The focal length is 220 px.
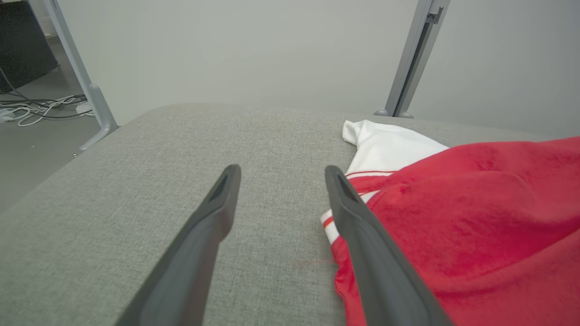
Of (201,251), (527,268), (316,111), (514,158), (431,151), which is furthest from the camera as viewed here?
(316,111)

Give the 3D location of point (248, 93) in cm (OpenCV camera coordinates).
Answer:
(-12.9, -20.1, 71.2)

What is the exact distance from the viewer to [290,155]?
0.839 ft

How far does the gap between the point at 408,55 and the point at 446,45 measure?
8.9 cm

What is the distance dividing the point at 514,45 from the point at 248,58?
2.206ft

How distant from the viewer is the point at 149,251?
0.530 feet

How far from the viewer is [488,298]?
0.126m

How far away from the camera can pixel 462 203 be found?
14.4 centimetres

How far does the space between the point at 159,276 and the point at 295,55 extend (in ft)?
2.096

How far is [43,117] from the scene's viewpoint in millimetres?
1128

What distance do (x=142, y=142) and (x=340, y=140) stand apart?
25.9 centimetres

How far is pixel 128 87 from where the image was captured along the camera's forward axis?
0.782 m

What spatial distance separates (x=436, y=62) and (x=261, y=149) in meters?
0.559

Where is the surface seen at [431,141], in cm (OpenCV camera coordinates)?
(16.5, -1.8, 25.4)

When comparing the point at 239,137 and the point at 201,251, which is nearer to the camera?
the point at 201,251

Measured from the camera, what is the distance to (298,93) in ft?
2.229

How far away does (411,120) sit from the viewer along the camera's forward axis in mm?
358

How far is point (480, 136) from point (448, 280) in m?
0.275

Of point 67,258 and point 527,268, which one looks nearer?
point 527,268

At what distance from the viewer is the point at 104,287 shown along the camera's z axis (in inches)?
5.50

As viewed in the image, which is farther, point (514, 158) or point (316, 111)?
point (316, 111)

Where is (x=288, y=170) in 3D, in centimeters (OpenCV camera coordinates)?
(0.0, 1.4, 23.7)

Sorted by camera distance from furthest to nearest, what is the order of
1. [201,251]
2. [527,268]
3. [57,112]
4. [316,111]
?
[57,112] > [316,111] > [527,268] > [201,251]
